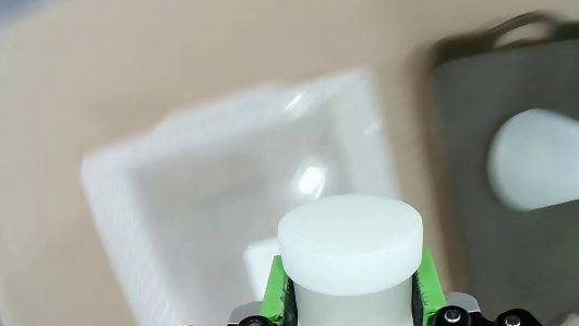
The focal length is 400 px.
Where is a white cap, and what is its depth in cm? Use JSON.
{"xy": [350, 243], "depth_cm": 12.4}
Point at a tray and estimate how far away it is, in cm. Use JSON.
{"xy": [553, 262], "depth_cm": 43.8}
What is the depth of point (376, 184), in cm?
37.3
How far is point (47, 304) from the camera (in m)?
0.30
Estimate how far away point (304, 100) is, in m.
0.35
